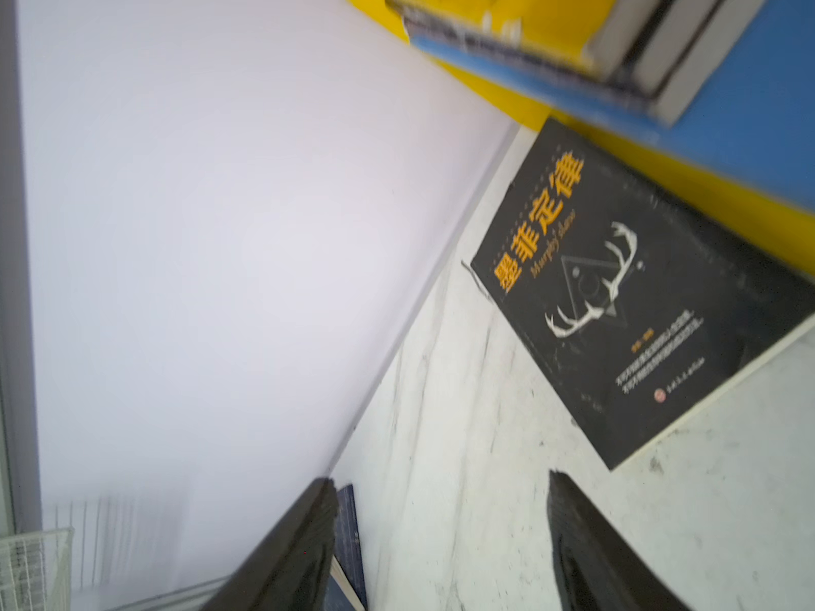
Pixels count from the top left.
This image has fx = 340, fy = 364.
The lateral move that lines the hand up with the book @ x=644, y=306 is 13.3 cm right.
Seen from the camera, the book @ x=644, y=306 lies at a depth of 21.6 cm.
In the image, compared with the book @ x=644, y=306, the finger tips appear lower.
